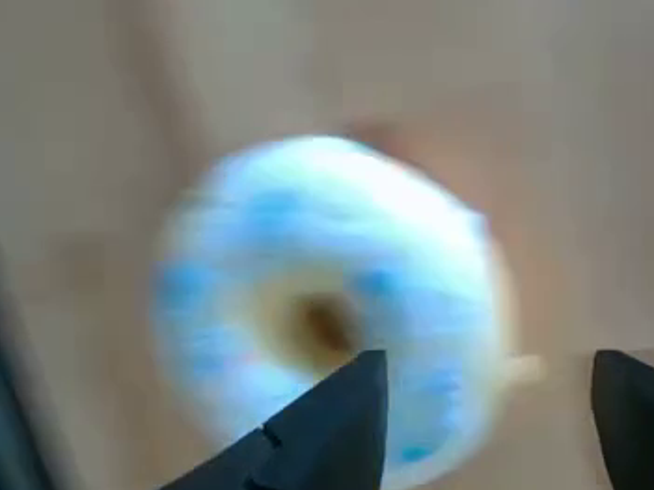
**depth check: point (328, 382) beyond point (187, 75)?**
nope

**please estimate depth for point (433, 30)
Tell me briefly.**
Roughly 13.1 centimetres.

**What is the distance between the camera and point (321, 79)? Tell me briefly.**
Its depth is about 14.7 centimetres.

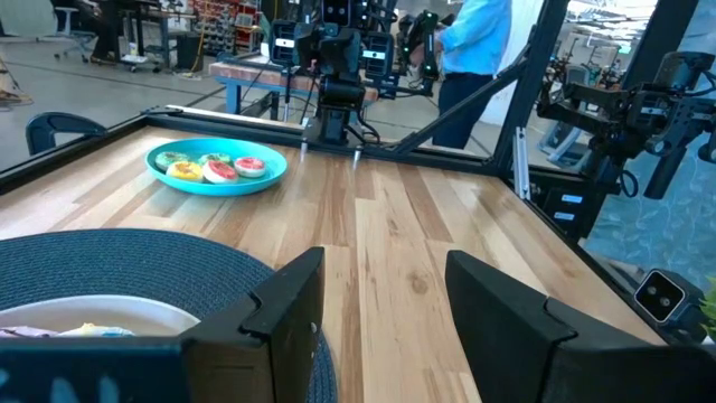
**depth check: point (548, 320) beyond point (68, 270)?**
nope

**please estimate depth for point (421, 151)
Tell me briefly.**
Roughly 80.8 centimetres.

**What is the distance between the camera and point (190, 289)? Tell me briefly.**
Its depth is about 32.6 centimetres.

